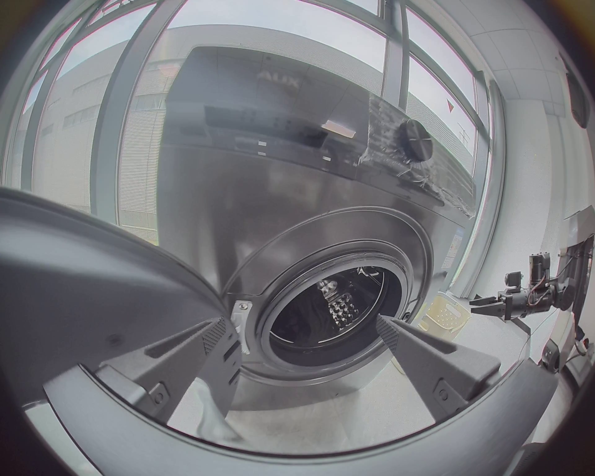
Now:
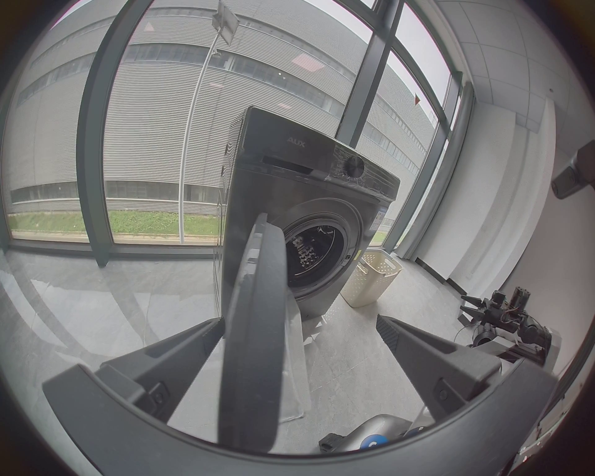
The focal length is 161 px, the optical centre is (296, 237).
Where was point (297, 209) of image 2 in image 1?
[303, 231]
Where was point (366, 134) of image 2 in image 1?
hidden
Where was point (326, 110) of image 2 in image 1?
hidden
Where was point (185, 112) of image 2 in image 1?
hidden
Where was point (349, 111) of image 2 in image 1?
hidden
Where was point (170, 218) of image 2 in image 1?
hidden
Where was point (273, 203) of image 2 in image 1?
[240, 215]
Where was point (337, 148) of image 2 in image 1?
[373, 100]
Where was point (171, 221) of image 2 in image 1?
hidden
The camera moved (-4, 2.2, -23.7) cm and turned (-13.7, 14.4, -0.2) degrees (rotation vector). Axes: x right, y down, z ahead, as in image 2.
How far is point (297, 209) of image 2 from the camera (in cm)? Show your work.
In image 1: (303, 231)
Lens distortion: small
With the camera's turn undone = (303, 231) rotated by (13.7, -14.4, 0.2) degrees = (261, 191)
Parallax in x = 261 - 297 = -36 px
Pixels from centre = 261 - 296 = -35 px
Depth = (focal length * move right - pixels from centre * move ahead) / parallax = (161 * (-4) - (-35) * (-23.7)) / (-36) = (-644 - 829.5) / (-36) = -1473.5 / (-36) = 40.9 cm
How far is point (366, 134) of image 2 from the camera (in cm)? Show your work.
In image 1: hidden, so can't triangulate
Depth ≈ 104.5 cm
